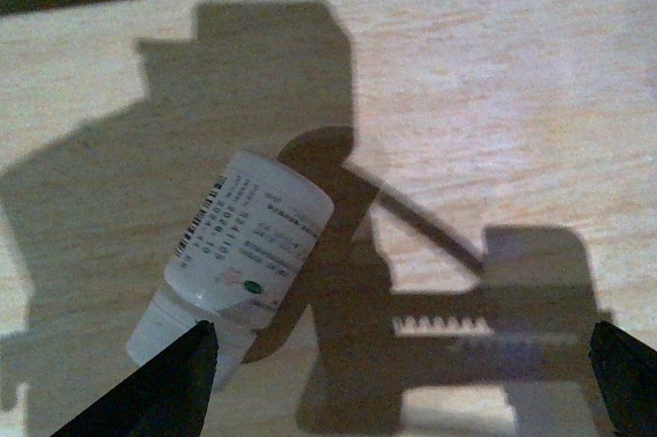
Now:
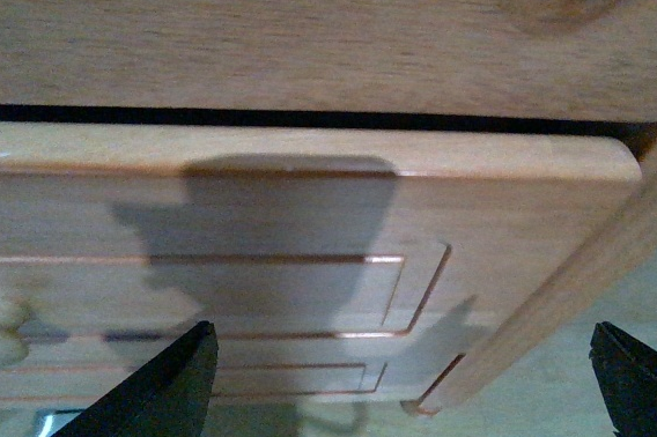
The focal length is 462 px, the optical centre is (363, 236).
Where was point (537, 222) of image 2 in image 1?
out of view
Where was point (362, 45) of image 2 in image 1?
out of view
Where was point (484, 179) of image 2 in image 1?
out of view
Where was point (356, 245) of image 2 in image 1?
out of view
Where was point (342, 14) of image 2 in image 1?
out of view
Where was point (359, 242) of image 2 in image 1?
out of view
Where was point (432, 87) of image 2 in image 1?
out of view
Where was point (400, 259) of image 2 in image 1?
out of view
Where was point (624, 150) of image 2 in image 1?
out of view
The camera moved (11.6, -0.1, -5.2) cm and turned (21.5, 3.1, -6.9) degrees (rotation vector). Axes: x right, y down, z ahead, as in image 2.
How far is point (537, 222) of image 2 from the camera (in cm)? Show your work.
In image 1: out of view, so can't triangulate
Estimated depth ≈ 12.4 cm
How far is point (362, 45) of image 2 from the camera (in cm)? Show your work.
In image 1: out of view, so can't triangulate
Estimated depth ≈ 8.6 cm
